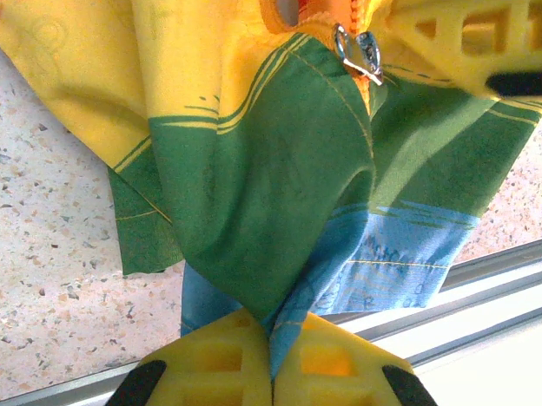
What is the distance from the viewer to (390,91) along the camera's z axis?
0.378 ft

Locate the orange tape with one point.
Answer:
[329,8]

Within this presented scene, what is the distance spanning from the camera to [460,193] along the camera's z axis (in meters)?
0.134

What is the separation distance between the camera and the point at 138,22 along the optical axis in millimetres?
71

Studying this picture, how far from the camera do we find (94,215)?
128mm

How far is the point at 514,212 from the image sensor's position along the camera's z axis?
0.211 m

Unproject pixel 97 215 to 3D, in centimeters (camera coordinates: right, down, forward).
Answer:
(-6.6, 0.5, 12.8)

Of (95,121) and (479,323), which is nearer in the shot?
(95,121)

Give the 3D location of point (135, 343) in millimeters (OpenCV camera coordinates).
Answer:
(-58, 61, 144)

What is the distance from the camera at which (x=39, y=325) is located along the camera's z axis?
0.425 ft

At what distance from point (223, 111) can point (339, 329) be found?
0.056m

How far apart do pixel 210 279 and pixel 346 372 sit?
34 millimetres

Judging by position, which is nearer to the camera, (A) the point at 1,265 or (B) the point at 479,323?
(A) the point at 1,265

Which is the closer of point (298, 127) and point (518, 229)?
point (298, 127)

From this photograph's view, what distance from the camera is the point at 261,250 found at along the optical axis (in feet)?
0.231

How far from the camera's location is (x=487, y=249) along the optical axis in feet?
0.687

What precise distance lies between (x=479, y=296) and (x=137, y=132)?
0.224 m

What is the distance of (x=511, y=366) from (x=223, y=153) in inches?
11.15
